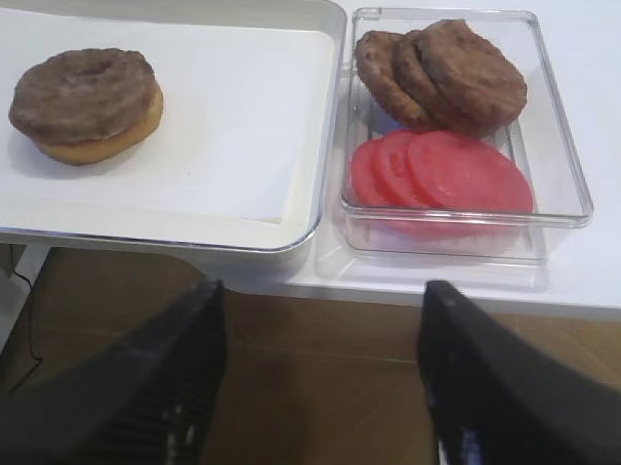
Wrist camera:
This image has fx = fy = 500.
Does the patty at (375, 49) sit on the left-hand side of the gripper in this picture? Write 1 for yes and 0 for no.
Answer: 0
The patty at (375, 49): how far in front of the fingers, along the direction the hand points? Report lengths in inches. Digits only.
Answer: 9.8
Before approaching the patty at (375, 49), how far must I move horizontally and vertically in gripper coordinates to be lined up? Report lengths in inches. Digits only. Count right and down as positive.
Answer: 1.4, -1.8
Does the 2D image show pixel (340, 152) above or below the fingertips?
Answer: above
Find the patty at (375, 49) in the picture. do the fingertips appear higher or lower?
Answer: lower
